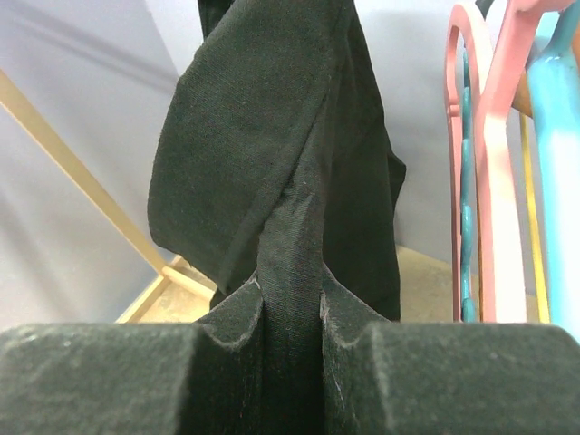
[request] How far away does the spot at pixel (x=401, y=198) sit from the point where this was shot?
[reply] 585 mm.
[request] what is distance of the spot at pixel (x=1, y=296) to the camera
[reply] About 537 mm from the camera.
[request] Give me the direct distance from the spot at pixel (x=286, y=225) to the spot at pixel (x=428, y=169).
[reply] Looks like 457 mm.
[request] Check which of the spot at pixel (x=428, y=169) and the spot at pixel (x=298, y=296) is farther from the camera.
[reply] That's the spot at pixel (x=428, y=169).
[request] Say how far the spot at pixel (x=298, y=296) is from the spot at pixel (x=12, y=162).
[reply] Close to 575 mm.
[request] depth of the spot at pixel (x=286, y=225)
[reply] The camera is 105 mm from the spot at pixel (x=286, y=225).
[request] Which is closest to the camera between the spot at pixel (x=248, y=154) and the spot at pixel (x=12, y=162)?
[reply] The spot at pixel (x=248, y=154) is the nearer one.
